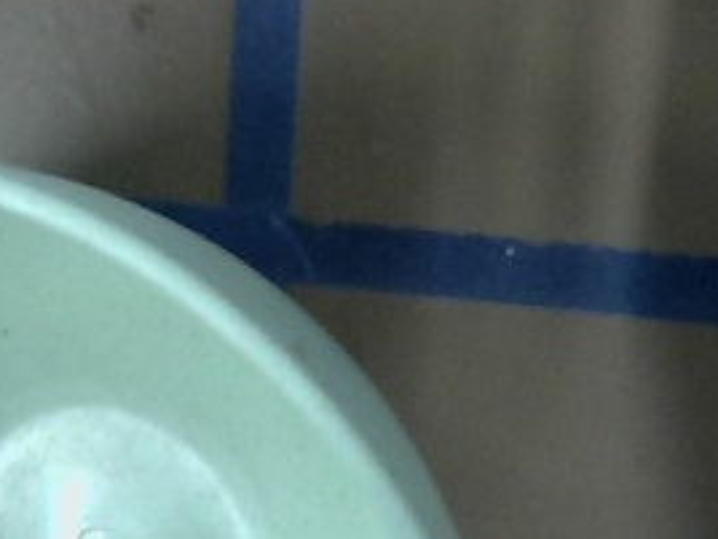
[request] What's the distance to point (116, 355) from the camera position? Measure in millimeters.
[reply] The camera is 178 mm from point (116, 355).
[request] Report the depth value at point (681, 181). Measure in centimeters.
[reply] Around 17.3 cm.
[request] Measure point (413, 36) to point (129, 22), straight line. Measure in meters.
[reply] 0.042 m or so.
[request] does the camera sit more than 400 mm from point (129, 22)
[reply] no
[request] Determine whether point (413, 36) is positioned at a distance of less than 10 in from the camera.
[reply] yes
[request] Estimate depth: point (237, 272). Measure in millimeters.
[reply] I'd estimate 152 mm.
